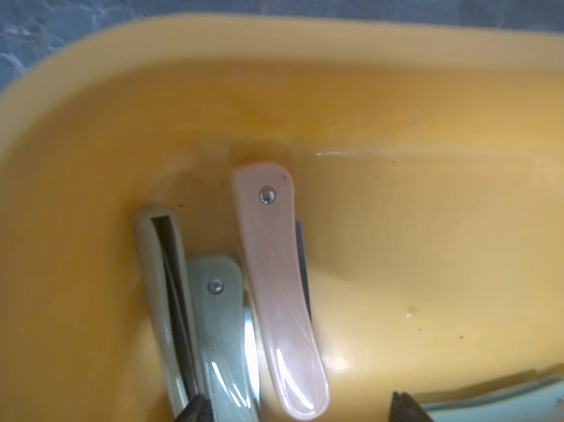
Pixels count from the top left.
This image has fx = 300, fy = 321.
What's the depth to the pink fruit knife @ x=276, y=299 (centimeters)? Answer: ~11.3 cm
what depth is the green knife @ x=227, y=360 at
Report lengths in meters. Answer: ~0.117 m
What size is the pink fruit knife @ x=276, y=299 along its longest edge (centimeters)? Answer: ~9.7 cm
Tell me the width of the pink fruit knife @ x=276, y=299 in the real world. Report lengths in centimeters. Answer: ~1.9 cm
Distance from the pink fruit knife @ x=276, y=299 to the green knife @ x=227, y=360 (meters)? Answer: ~0.030 m
